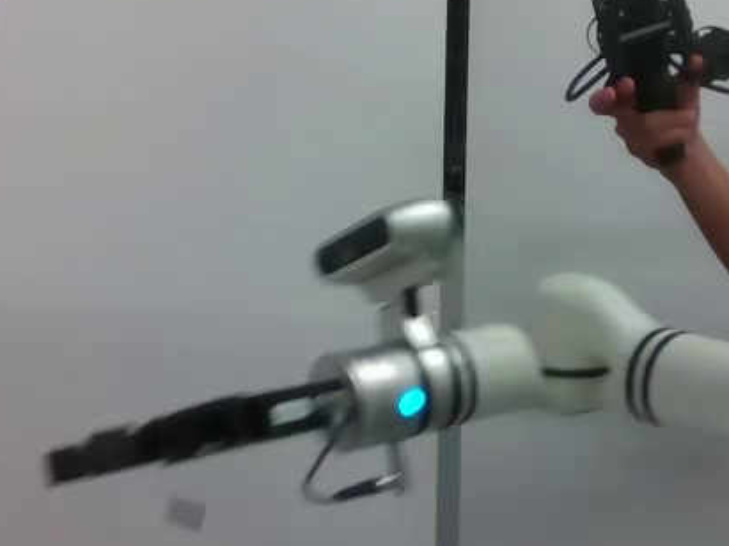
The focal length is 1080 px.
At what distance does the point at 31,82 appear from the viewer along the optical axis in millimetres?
920

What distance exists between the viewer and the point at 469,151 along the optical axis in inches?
61.50

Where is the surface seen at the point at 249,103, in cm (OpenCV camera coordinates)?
(-9.8, -14.4, 92.5)

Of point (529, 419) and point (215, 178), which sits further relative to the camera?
point (529, 419)

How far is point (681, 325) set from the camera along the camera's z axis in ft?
4.938

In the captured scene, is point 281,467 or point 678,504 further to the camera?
point 678,504

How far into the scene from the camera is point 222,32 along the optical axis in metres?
0.938

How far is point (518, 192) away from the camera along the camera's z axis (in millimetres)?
1548

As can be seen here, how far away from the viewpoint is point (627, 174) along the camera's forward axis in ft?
5.106

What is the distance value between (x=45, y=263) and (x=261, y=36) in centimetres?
26.5

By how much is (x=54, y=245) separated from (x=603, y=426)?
2.820 ft

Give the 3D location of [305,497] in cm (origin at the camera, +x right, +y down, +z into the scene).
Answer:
(-4.6, 17.8, 85.2)

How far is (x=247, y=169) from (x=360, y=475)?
0.894ft

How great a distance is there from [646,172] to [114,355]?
939mm

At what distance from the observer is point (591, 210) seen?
154.3cm

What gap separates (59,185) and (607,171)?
89.3cm

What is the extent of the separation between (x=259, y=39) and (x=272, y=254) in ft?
0.625

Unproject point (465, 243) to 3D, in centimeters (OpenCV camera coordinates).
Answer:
(14.4, -4.2, 153.1)

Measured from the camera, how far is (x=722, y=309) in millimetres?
1511

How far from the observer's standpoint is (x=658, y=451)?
1.472 m
